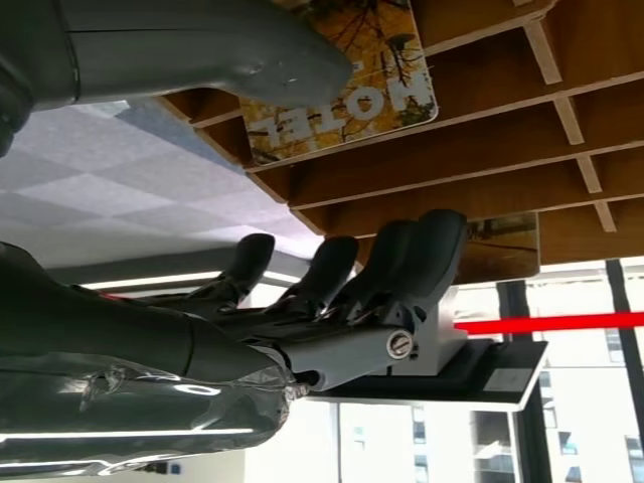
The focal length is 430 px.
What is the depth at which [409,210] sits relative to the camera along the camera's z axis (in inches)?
6.73

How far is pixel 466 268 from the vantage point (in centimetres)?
15.0

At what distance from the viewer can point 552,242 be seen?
0.550 ft

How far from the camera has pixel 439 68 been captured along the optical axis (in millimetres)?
131

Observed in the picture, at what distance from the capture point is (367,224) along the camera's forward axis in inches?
6.98

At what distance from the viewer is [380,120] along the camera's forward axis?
0.12 metres

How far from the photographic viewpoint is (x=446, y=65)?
130 millimetres

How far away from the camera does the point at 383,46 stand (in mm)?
112

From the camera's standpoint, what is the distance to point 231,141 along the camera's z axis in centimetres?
15.2
